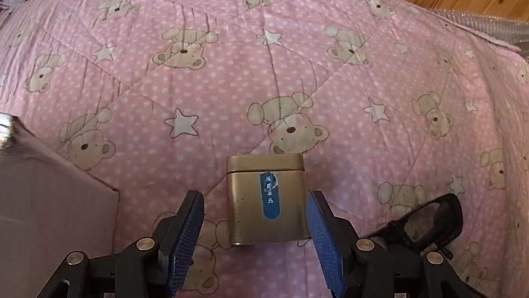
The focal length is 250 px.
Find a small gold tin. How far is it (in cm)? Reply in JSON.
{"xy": [266, 198], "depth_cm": 13.3}
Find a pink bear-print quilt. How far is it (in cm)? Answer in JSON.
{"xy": [216, 74], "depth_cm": 22.1}
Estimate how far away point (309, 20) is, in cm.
26.6
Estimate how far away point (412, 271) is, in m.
0.062
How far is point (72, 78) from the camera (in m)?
0.207
